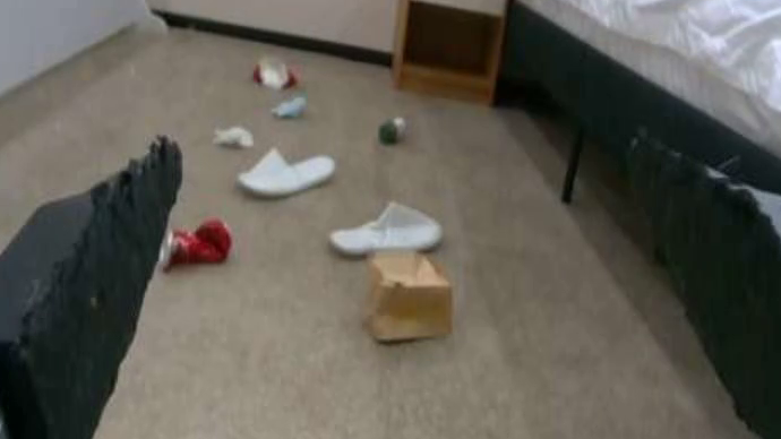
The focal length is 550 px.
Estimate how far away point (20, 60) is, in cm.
153.5
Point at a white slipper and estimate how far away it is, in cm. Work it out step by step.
Position in the image: (402, 227)
Edges: (331, 233), (438, 224)
Size in pixels = √((438 − 331)² + (233 − 224)²) = 107 px
Real size ≈ 24.1 cm
Depth = focal length × real size ÷ size in pixels = 550 × 24.1 ÷ 107 = 123.9 cm
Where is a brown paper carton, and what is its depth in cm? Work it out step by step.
Position in the image: (409, 287)
Edges: (370, 297), (451, 297)
Size in pixels = 451 − 370 = 81 px
Real size ≈ 13.8 cm
Depth = focal length × real size ÷ size in pixels = 550 × 13.8 ÷ 81 = 93.7 cm
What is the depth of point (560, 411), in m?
0.861
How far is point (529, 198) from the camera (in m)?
1.518
